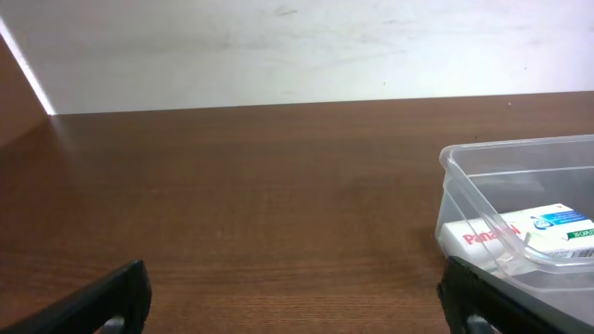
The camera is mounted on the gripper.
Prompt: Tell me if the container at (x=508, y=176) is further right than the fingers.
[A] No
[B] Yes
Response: [B] Yes

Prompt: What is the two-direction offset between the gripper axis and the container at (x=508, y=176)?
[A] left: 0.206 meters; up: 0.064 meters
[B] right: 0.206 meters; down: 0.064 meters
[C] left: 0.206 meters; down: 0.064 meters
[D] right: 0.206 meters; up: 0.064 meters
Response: [B] right: 0.206 meters; down: 0.064 meters

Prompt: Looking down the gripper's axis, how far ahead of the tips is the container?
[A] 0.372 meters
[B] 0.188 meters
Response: [B] 0.188 meters

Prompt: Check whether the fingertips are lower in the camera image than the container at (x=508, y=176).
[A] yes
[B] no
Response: [A] yes

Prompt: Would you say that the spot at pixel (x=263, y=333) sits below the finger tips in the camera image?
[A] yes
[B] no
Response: [A] yes

